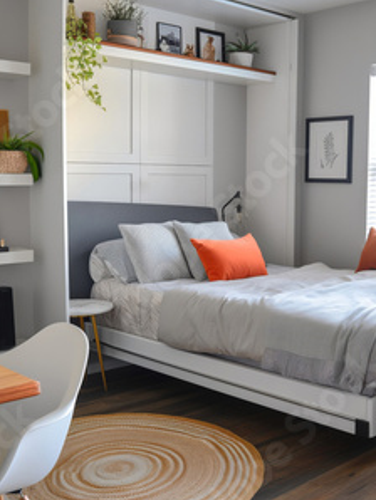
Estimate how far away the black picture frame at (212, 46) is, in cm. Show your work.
Opposite edges: (210, 29), (210, 60)
Physical size ≈ 24.1 cm
Size in the image = 60 - 29 = 31 px
Focal length ≈ 660 px
Distance = focal length * physical size / size in the image = 660 * 24.1 / 31 = 513.1 cm
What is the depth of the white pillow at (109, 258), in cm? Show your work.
Opposite edges: (88, 271), (134, 271)
Physical size ≈ 30.0 cm
Size in the image = 134 - 88 = 46 px
Distance = focal length * physical size / size in the image = 660 * 30.0 / 46 = 430.4 cm
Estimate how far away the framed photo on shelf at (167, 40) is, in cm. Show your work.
Opposite edges: (169, 23), (169, 53)
Physical size ≈ 22.0 cm
Size in the image = 53 - 23 = 30 px
Distance = focal length * physical size / size in the image = 660 * 22.0 / 30 = 484.0 cm
